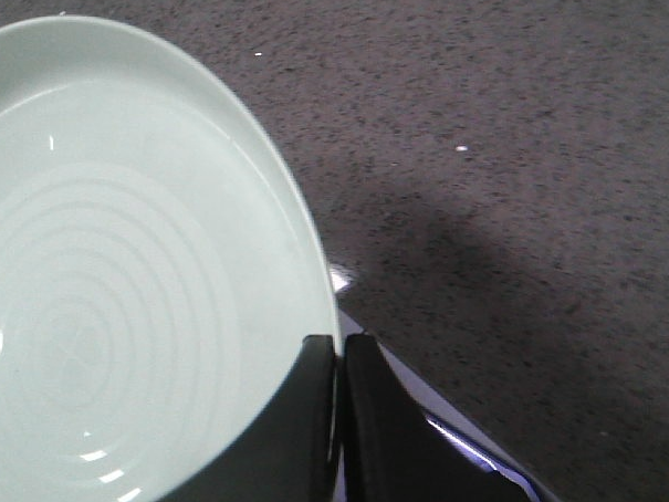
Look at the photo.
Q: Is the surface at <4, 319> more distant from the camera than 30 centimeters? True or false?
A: False
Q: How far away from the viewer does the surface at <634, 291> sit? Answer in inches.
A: The depth is 10 inches.
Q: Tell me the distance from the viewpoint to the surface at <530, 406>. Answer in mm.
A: That's 250 millimeters.
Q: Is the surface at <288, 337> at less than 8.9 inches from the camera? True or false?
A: True
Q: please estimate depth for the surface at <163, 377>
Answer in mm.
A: Looks like 146 millimeters.
